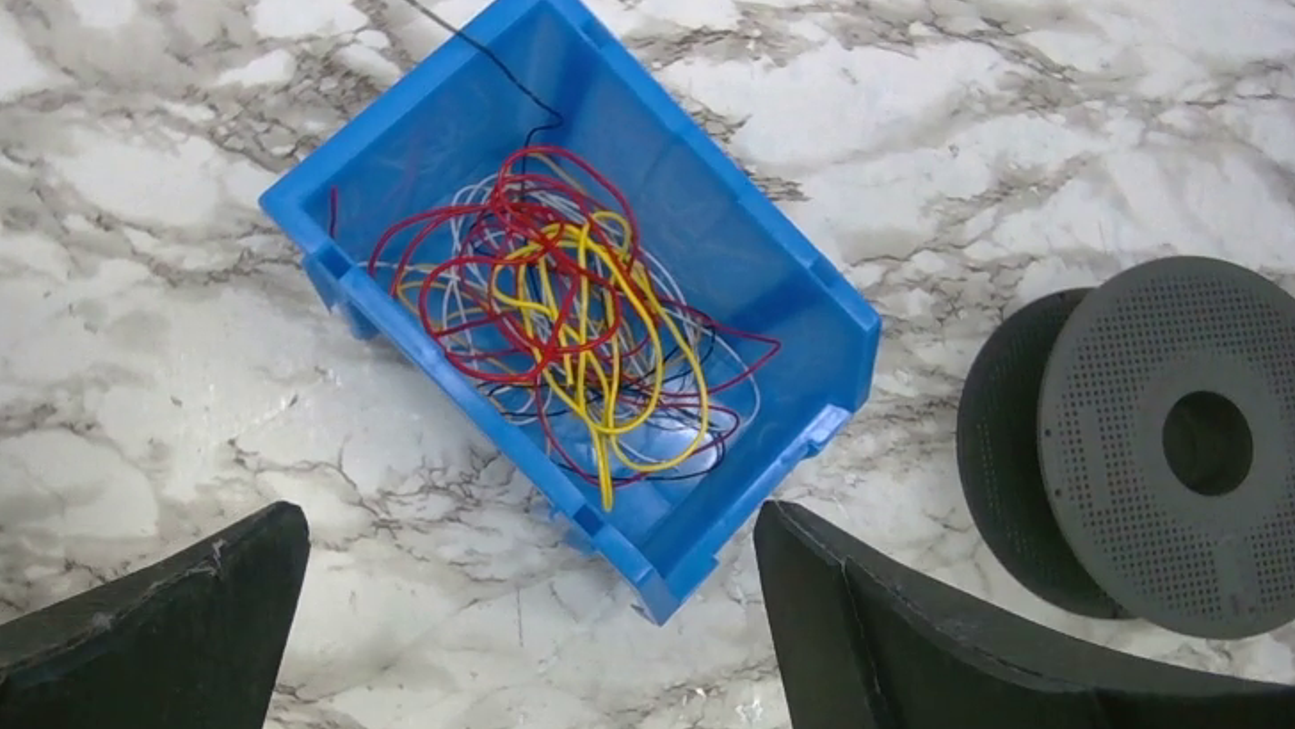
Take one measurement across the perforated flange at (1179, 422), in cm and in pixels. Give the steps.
Real span ≈ 19.2 cm
Endpoints: (1179, 258), (1179, 630)
Span in pixels = 630 - 258 = 372 px
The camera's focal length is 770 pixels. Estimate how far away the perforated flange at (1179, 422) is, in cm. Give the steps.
Depth = focal length × real span / span in pixels = 770 × 19.2 / 372 = 39.7 cm
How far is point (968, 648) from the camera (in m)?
0.078
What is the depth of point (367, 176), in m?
0.311
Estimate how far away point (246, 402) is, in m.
0.382
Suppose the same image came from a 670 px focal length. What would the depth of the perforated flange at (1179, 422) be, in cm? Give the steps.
Depth = focal length × real span / span in pixels = 670 × 19.2 / 372 = 34.6 cm
